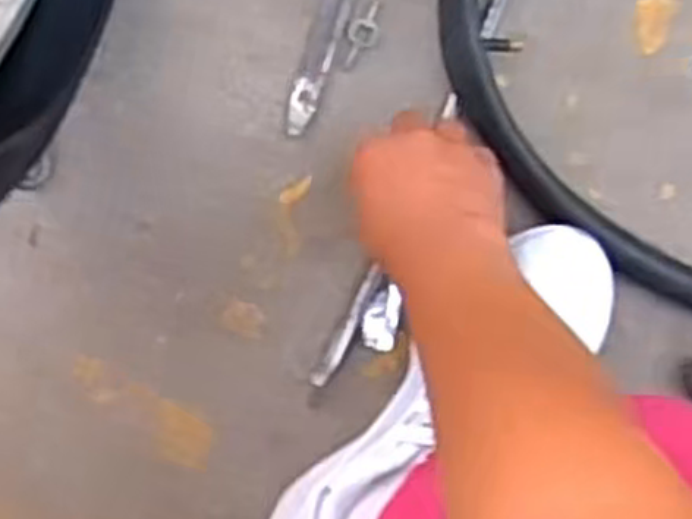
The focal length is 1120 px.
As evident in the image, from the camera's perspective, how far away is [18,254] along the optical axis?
25.82 inches

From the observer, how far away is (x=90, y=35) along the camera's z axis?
25.01 inches

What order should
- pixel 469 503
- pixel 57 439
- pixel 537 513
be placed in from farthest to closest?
pixel 57 439 → pixel 469 503 → pixel 537 513

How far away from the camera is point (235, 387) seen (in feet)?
2.210

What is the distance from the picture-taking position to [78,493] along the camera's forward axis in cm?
65.1

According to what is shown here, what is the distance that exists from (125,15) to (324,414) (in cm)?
26.8

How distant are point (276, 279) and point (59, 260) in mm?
130

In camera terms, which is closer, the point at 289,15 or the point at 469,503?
the point at 469,503

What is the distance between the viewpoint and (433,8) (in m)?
0.697

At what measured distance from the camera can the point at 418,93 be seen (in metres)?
0.692

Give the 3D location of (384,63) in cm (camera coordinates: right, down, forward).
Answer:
(2.4, -12.1, 69.2)

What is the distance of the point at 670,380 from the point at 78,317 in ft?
1.184

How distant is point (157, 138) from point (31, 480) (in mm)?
214

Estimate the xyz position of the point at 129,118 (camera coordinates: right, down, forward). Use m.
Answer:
(-0.131, -0.086, 0.669)

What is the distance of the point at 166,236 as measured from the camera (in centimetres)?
67.4

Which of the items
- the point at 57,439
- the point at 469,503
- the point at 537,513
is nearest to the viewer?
the point at 537,513

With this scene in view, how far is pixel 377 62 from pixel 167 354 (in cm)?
21.9

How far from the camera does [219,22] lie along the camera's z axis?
2.233 ft

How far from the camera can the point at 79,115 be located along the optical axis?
26.06 inches

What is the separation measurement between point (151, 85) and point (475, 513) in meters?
0.385

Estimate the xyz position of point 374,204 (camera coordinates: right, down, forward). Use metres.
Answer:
(0.014, -0.029, 0.581)

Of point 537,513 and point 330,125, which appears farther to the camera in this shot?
point 330,125

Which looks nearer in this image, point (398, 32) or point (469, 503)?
point (469, 503)
